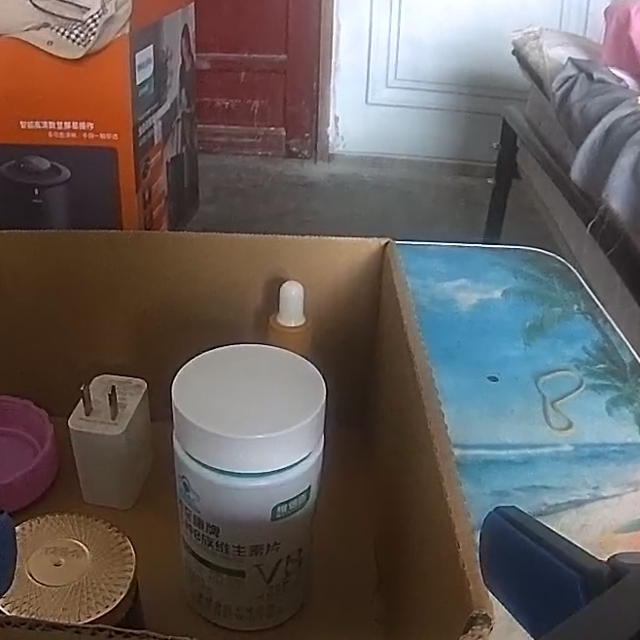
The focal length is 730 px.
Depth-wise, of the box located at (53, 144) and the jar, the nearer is the jar.
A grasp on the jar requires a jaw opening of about 43 mm.
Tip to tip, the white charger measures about 61 mm.
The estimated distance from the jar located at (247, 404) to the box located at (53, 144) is 1183 mm.
